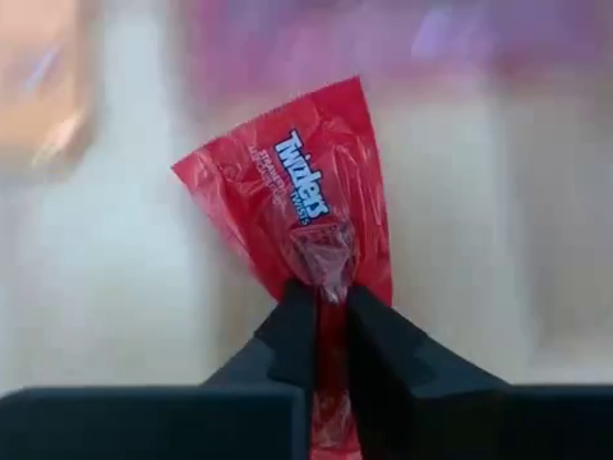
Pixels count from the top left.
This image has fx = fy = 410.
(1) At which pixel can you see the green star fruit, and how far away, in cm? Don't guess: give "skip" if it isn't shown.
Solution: skip
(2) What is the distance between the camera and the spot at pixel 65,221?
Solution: About 10.9 centimetres.
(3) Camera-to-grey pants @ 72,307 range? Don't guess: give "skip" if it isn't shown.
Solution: skip
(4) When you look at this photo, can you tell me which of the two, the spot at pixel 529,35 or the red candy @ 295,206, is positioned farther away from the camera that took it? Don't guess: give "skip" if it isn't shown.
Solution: Probably the spot at pixel 529,35.
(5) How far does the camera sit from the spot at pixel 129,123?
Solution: The depth is 11.1 centimetres.
